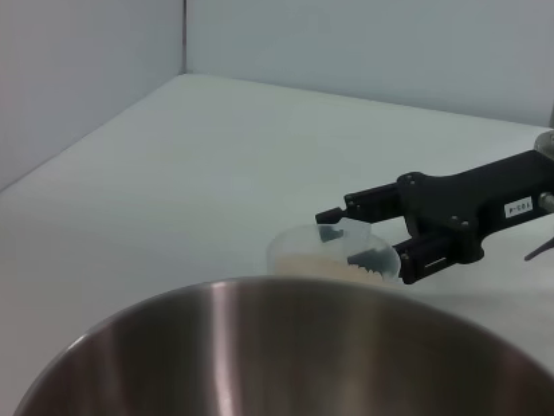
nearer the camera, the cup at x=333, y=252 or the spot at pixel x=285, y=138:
cup at x=333, y=252
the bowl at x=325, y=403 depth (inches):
15
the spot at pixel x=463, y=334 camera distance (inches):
14
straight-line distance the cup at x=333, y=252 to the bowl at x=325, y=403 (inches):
4
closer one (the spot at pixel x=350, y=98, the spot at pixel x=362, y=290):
spot at pixel x=362, y=290
